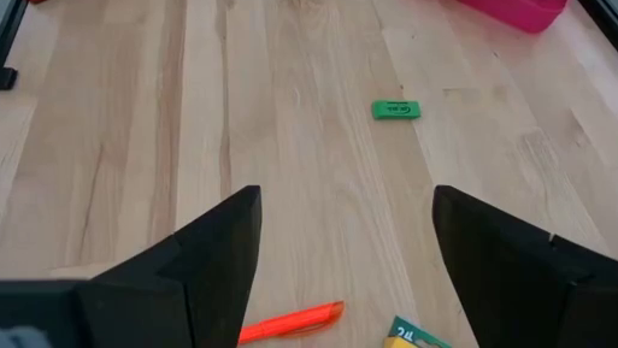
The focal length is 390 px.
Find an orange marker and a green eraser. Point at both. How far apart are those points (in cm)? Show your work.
Orange marker: pixel (305, 322), depth ≈ 28.4 cm
Green eraser: pixel (388, 108), depth ≈ 40.4 cm
Difference in the image plane ≈ 18.4 cm
Depth difference = 40.4 − 28.4 = 12.0 cm
Total distance = √(difference in the image plane² + depth difference²) = √(18.4² + 12.0²) = 22.0 cm
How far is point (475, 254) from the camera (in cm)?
8.4
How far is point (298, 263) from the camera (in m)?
0.317
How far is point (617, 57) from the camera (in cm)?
48.5
